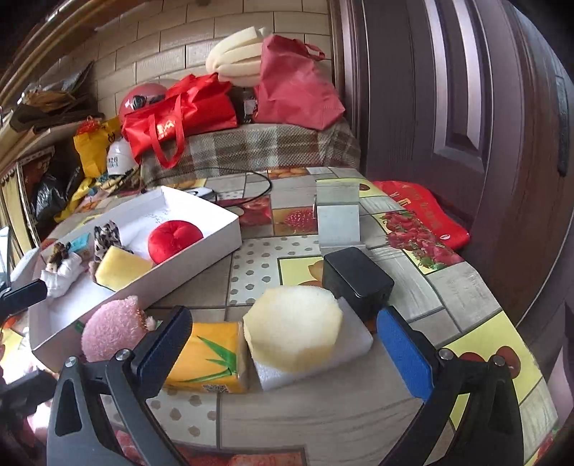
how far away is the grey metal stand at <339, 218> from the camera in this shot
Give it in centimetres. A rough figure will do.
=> The grey metal stand at <339, 218> sits about 28 cm away.
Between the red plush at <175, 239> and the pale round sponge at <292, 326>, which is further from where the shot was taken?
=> The red plush is the farther one.
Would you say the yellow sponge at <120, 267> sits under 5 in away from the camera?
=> Nope.
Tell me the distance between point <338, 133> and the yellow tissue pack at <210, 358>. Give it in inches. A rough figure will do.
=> Roughly 25 in in a straight line.
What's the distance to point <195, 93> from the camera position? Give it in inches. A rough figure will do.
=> Close to 20 in.
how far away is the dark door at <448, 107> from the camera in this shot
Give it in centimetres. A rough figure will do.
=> 40 cm or so.
